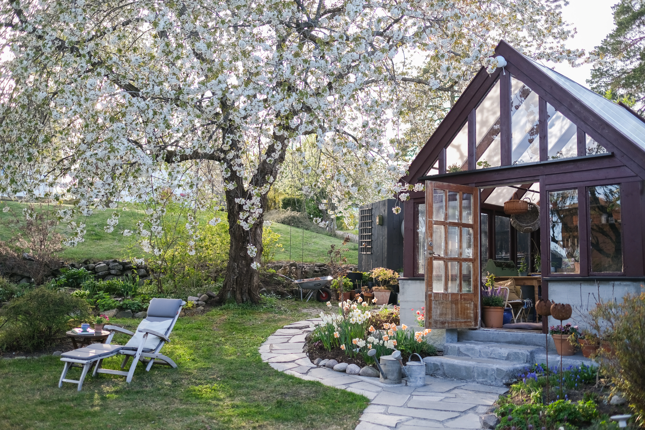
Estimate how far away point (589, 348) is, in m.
5.031
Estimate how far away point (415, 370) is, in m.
5.129
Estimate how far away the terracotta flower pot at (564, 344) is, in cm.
530.5
